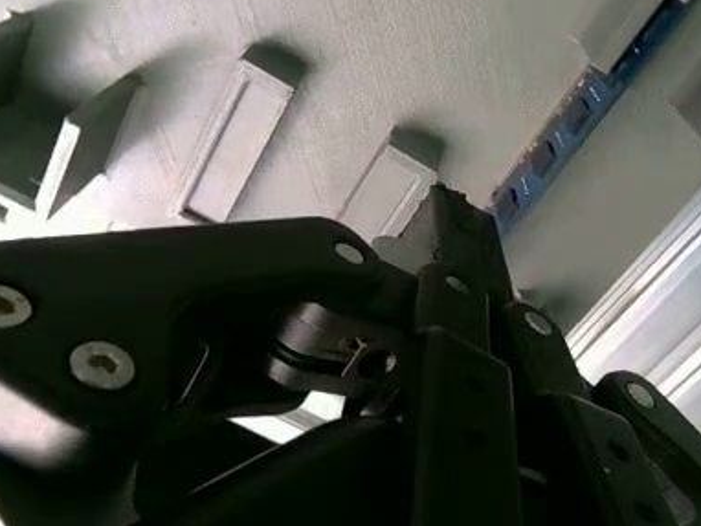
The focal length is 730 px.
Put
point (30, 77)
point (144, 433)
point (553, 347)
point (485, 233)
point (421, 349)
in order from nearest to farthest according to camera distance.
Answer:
1. point (144, 433)
2. point (421, 349)
3. point (553, 347)
4. point (485, 233)
5. point (30, 77)

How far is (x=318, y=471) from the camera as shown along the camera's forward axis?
0.08m

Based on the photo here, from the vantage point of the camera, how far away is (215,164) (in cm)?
22.1

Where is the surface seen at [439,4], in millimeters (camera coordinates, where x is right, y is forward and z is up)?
(24, 199, 71)

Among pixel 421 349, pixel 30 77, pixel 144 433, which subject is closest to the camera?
pixel 144 433

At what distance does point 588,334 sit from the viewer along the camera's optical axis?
25.5cm

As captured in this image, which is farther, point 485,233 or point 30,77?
point 30,77

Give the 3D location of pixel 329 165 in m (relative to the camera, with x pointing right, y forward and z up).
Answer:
(-0.006, 0.226, 0.030)

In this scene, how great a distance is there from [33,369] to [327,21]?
0.15 meters

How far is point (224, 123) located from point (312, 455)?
0.481 feet

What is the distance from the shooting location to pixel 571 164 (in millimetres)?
218

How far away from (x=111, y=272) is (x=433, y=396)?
0.140 feet

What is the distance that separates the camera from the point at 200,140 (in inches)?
8.54

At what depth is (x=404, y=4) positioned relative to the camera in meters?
0.20

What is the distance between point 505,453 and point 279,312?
41 mm

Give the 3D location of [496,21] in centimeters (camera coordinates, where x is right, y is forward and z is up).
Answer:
(4.0, 20.0, 6.7)

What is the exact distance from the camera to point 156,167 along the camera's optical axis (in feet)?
0.77

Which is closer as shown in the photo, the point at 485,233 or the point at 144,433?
the point at 144,433

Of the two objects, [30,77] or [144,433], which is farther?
[30,77]

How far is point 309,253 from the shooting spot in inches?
4.43

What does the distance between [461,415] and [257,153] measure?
0.471 ft

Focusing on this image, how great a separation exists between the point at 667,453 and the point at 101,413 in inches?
3.41

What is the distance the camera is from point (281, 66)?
8.24 inches
